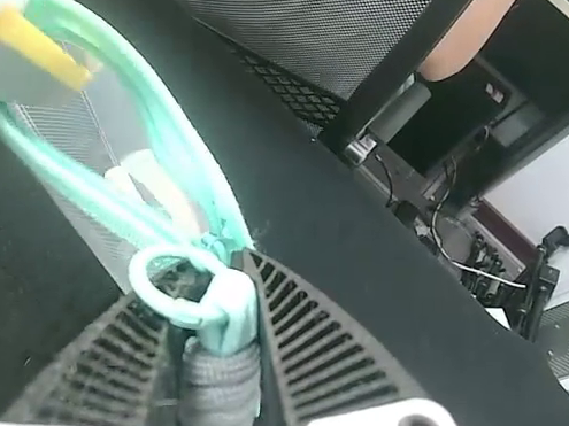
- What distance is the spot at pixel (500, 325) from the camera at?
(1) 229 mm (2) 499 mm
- (2)
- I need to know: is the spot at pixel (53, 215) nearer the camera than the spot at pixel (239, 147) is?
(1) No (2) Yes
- (2)
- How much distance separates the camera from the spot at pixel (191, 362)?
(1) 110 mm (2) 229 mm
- (1)
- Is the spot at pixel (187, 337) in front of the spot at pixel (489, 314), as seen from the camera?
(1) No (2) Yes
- (2)
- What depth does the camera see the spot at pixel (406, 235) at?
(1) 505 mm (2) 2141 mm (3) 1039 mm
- (1)
